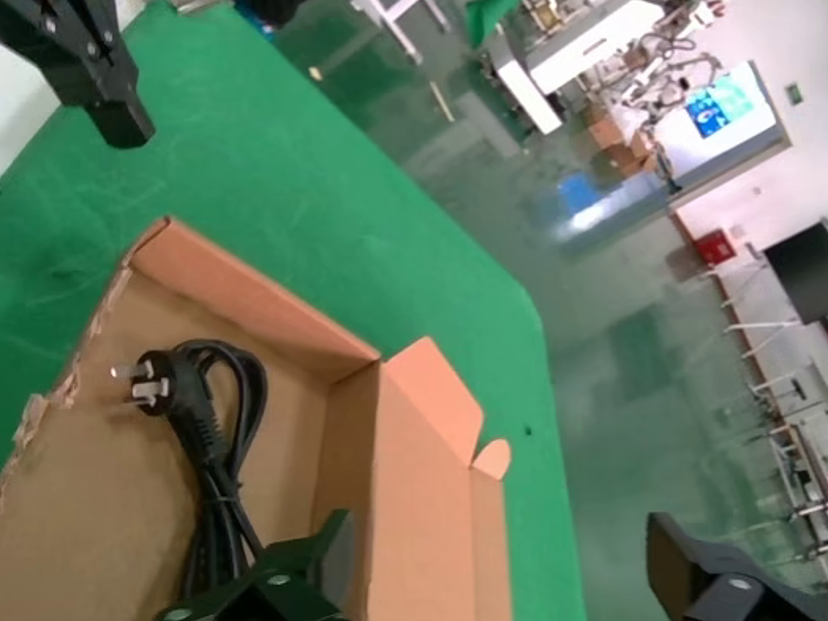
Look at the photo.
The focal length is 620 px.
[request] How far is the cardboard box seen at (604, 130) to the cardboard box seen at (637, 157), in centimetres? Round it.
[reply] Roughly 43 centimetres
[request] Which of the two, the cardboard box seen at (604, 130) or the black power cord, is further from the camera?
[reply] The cardboard box
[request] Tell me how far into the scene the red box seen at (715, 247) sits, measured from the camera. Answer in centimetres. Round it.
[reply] Roughly 680 centimetres
